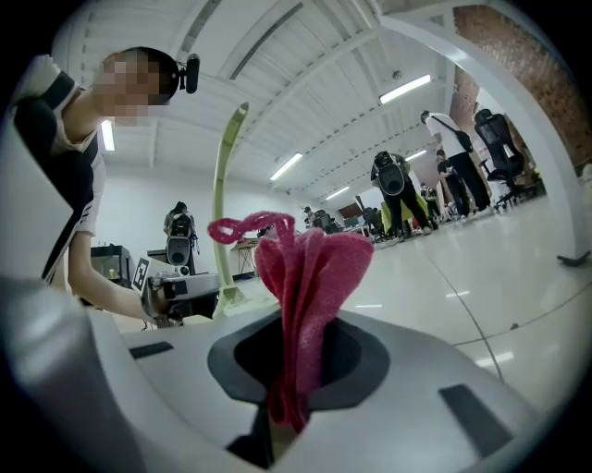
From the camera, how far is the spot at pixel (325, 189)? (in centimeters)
I'd say 609.8 cm.
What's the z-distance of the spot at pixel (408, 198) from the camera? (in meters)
Its depth is about 1.534 m.
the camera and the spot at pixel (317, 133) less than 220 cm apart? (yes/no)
no
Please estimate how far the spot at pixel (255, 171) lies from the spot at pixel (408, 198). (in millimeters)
I get 3840 mm.
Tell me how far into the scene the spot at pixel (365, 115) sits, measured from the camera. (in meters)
It's about 2.470 m away.
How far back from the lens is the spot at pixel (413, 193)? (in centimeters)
It's roughly 149.2 cm from the lens.
